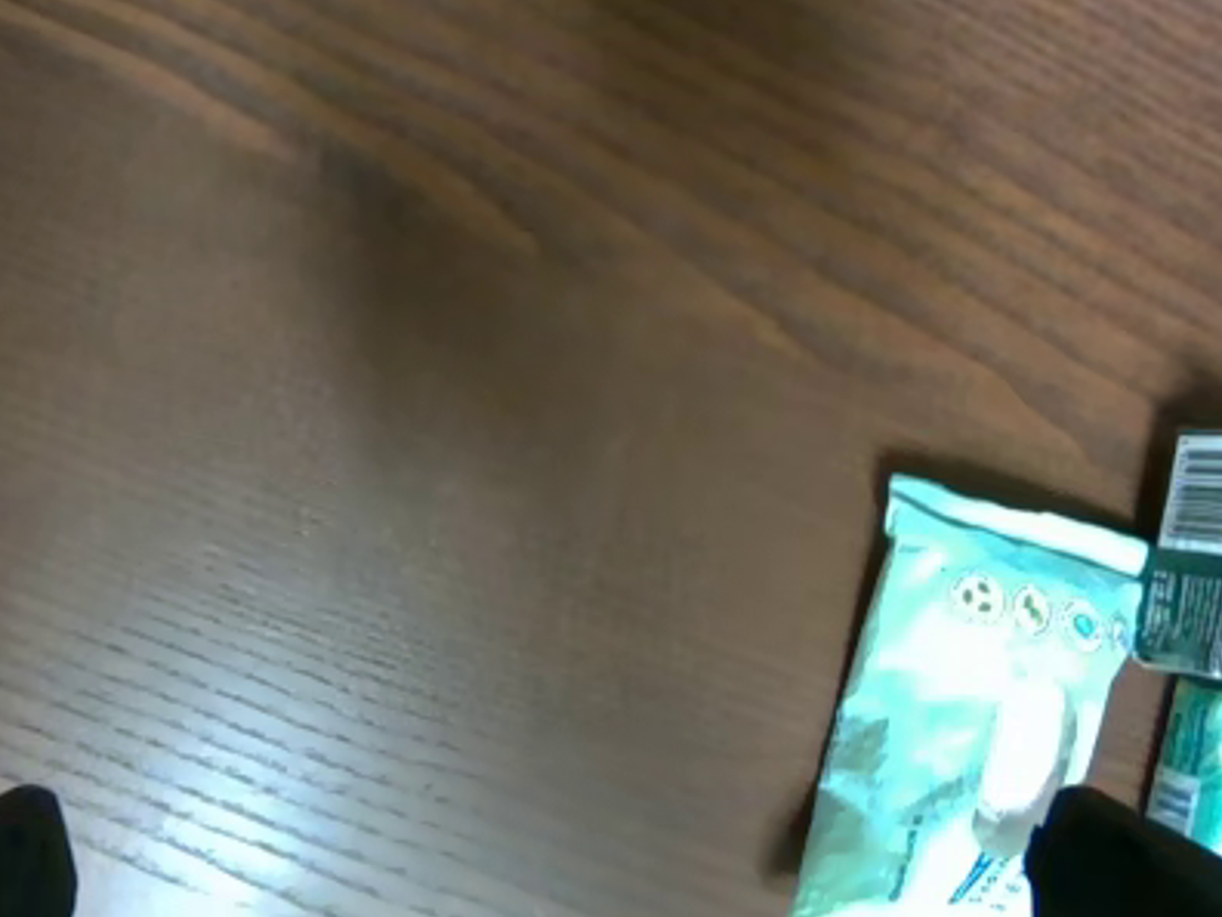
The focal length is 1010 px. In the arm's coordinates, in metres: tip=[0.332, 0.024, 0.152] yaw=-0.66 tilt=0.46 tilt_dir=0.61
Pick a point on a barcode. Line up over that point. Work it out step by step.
Barcode: pixel (1208, 464)
Going straight down, the gripper lands at: (443, 615)
Offset right in the image: about 0.197 m
Offset up in the image: about 0.040 m
Image right, in the arm's axes = (cos(yaw), sin(yaw)) = (cos(-0.66), sin(-0.66)) = (0.790, -0.613)
Image up, in the arm's axes = (-sin(yaw), cos(yaw)) = (0.613, 0.790)
Move = offset right * image right + offset up * image up = 0.197 * (0.790, -0.613) + 0.040 * (0.613, 0.790) = (0.180, -0.089) m
Goal = tip + move = (0.332, 0.024) + (0.180, -0.089) = (0.512, -0.065) m
Length of the move = sqrt(0.180^2 + (-0.089)^2) = 0.201 m
Lined up before moving (within 0.02 m)? 0.201 >= 0.02, so no
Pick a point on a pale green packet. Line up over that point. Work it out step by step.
Pale green packet: pixel (1004, 609)
Going straight down, the gripper lands at: (443, 615)
Offset right in the image: about 0.135 m
Offset up in the image: about 0.004 m
Image right, in the arm's axes = (cos(yaw), sin(yaw)) = (cos(-0.66), sin(-0.66)) = (0.790, -0.613)
Image up, in the arm's axes = (-sin(yaw), cos(yaw)) = (0.613, 0.790)
Move = offset right * image right + offset up * image up = 0.135 * (0.790, -0.613) + 0.004 * (0.613, 0.790) = (0.109, -0.080) m
Goal = tip + move = (0.332, 0.024) + (0.109, -0.080) = (0.441, -0.056) m
Length of the move = sqrt(0.109^2 + (-0.080)^2) = 0.135 m
Lined up before moving (within 0.02 m)? 0.135 >= 0.02, so no
